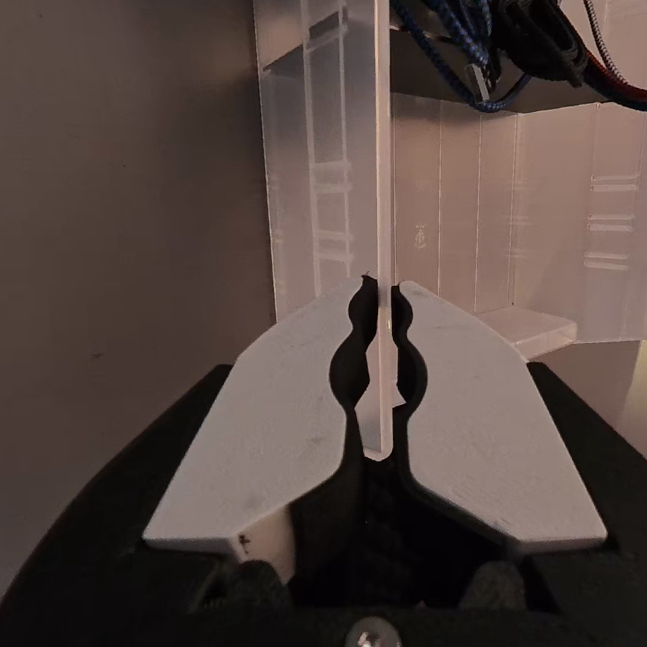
1. How far are the surface at (x=291, y=435) and the surface at (x=85, y=537) from each other? Answer in cm.
3.1 cm
2. whats closer to the camera the surface at (x=360, y=369) or the surface at (x=394, y=33)
the surface at (x=360, y=369)
3. From the camera, how far is the surface at (x=291, y=435)? Answer in cm.
8.1 cm
